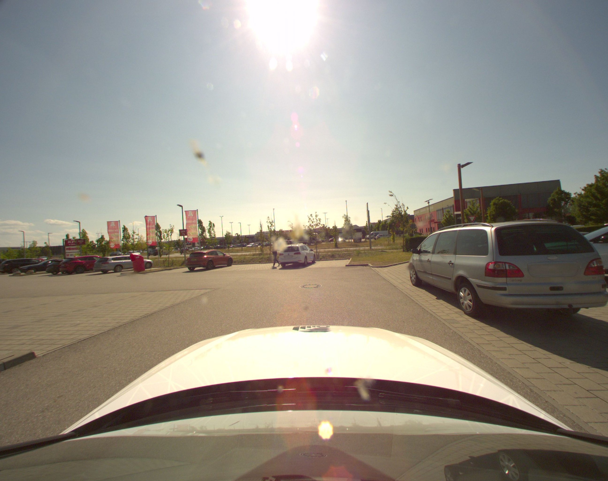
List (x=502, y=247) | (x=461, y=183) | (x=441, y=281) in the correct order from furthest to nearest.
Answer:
(x=461, y=183) → (x=441, y=281) → (x=502, y=247)

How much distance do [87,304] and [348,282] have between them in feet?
26.5

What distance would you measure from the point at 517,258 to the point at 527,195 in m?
71.1

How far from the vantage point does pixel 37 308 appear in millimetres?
6666

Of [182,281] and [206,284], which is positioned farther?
[182,281]

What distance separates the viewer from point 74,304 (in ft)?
22.4

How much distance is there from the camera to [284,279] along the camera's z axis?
31.2ft

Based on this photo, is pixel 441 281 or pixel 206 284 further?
pixel 206 284

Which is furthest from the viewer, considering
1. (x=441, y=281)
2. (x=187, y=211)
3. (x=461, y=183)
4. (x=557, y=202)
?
(x=557, y=202)

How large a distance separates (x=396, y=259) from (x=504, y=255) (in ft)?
35.7

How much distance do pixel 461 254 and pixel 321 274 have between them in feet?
21.4

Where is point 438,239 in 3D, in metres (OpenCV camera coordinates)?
(3.19, 0.00, 5.56)

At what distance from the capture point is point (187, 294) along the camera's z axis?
722 cm

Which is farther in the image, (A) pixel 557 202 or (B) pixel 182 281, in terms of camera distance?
(A) pixel 557 202

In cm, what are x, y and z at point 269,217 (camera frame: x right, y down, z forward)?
(-438, -244, 2557)

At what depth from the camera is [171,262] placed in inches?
1289

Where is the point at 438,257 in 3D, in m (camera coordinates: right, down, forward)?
(3.05, 0.42, 5.31)

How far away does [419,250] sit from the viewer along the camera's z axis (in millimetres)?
6687

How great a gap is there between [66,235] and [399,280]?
87972mm

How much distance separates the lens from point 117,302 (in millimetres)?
6775

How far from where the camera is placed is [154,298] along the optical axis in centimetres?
690

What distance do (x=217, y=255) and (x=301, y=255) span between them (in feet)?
25.4

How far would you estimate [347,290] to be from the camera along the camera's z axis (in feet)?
22.2
